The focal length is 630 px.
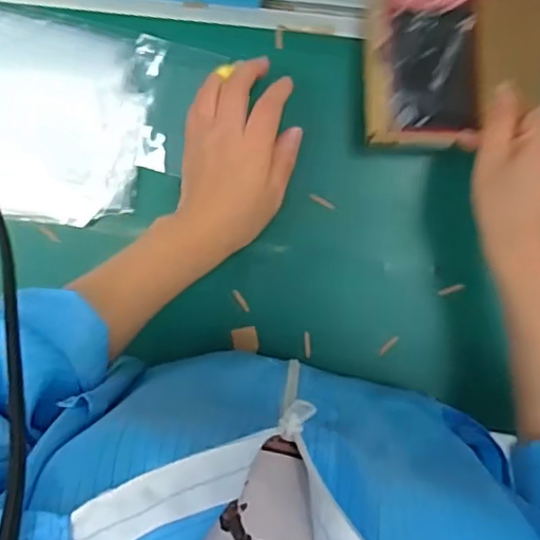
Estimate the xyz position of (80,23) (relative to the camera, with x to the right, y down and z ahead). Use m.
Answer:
(-0.153, -0.200, 0.500)

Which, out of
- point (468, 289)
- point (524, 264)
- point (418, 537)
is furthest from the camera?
point (468, 289)

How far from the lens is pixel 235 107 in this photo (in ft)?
1.411

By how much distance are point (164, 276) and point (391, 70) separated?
8.43 inches

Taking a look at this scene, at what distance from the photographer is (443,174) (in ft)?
1.611

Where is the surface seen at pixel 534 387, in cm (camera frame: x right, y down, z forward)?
(15.9, 6.9, 38.1)

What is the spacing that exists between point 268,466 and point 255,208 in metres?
0.227

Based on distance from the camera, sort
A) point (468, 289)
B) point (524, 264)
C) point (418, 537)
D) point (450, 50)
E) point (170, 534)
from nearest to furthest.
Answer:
point (170, 534)
point (418, 537)
point (524, 264)
point (450, 50)
point (468, 289)

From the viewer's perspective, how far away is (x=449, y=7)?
17.41 inches

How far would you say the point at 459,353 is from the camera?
508 millimetres

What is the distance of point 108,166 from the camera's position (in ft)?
1.659

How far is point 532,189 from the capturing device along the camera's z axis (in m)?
0.365

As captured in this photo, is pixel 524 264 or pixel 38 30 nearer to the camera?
pixel 524 264

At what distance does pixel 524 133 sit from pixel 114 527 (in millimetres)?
310

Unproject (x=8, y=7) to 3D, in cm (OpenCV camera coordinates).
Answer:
(-20.9, -21.2, 49.7)

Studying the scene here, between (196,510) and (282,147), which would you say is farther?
(282,147)

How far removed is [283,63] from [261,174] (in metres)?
0.118

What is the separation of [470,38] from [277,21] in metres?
0.151

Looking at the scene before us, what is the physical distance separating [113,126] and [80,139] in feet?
0.095

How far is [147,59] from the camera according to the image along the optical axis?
0.497 meters

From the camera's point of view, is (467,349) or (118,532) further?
(467,349)

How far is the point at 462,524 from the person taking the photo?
0.250 m

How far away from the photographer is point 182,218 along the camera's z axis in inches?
17.04
